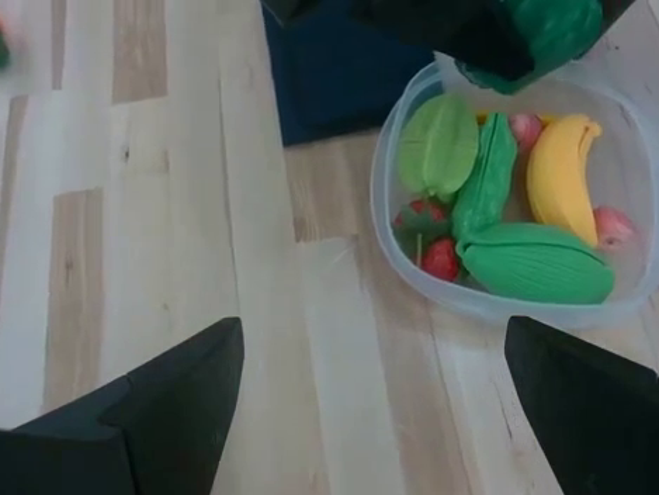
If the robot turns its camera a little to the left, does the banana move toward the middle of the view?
no
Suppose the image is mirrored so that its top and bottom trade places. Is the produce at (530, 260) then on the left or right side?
right
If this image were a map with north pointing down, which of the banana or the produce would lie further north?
the produce
